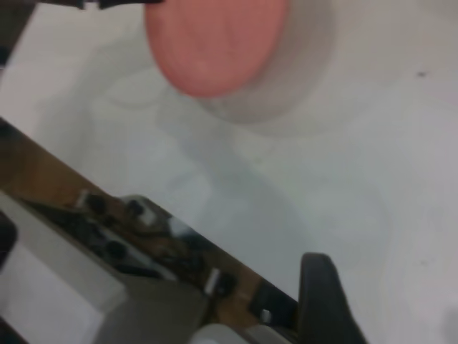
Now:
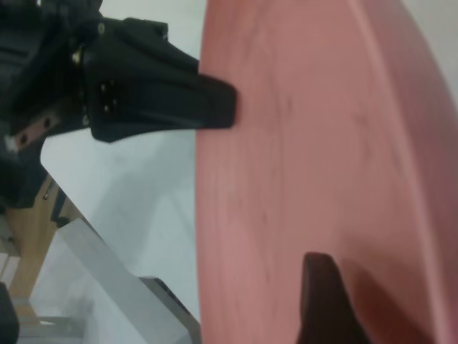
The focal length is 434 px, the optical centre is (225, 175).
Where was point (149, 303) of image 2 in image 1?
[82, 266]
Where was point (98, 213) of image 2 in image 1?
[73, 153]
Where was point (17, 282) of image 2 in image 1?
out of view
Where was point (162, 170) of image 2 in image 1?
[143, 112]
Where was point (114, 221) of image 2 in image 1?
[93, 158]
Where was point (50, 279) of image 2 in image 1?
out of view
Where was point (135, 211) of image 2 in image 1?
[116, 148]
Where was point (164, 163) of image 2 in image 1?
[145, 107]
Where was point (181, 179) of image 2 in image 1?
[163, 119]
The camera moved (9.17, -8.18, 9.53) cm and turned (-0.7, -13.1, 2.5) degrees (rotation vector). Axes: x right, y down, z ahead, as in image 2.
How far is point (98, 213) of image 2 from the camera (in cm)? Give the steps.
In image 1: (73, 153)
Lens distortion: small
Without the rotation = (73, 153) rotated by (0.7, 13.1, -2.5) degrees = (177, 153)
Disparity in x = 177 - 98 = 79 px
Pixels from centre = 177 - 225 = -48 px
Depth = (focal length · move right - pixels from centre · move ahead) / disparity = (434 · 9.17 - (-48) · 9.53) / 79 = (3979.78 - (-457.44)) / 79 = 4437.22 / 79 = 56.2 cm
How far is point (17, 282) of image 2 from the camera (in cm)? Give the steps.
In image 1: out of view, so can't triangulate
Estimated depth ≈ 261.1 cm
